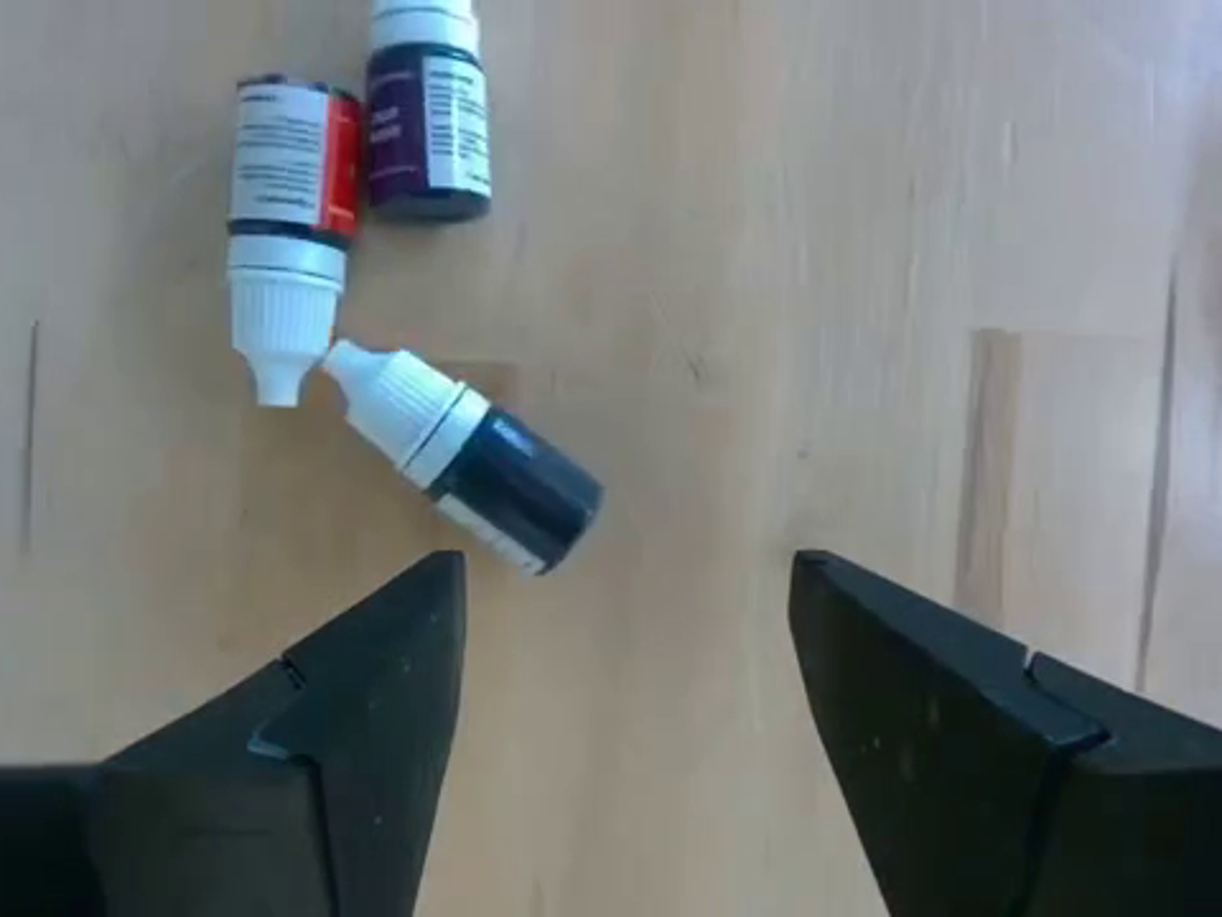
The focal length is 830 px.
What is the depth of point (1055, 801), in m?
0.06
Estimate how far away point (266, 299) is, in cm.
12.2
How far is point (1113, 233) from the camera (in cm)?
16.4
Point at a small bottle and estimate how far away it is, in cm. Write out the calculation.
Pixel: (502, 482)
Edge pixels: (327, 358), (579, 536)
Apparent span = sqrt((579 - 327)^2 + (536 - 358)^2) = 309 px
True span: about 4.8 cm
Depth = focal length * true span / apparent span = 830 * 4.8 / 309 = 12.9 cm
